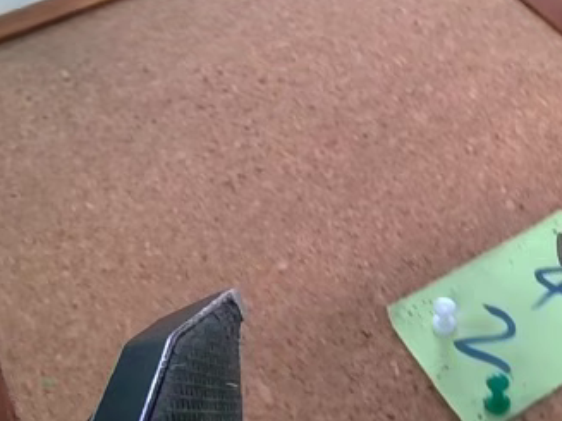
- I'd like to know the distance between the surface at (x=433, y=150) and the surface at (x=317, y=81).
(A) 2.4 inches
(B) 4.5 inches
- (A) 2.4 inches
- Judge whether the surface at (x=483, y=284) lies more than 20 inches away from the camera.
(A) No
(B) Yes
- (A) No
- Relative to the green note at pixel (x=499, y=342), how far back does the surface at (x=141, y=207) sit?
(A) 1.6 inches
(B) 0.8 inches
- (A) 1.6 inches
- I want to know how far the surface at (x=390, y=112) is from the camera.
(A) 3.7 inches
(B) 11.3 inches
(C) 6.5 inches
(D) 19.6 inches
- (B) 11.3 inches
- Measure how far the surface at (x=50, y=81) and the green note at pixel (x=499, y=342) are from each other.
(A) 16.2 inches
(B) 8.5 inches
- (B) 8.5 inches
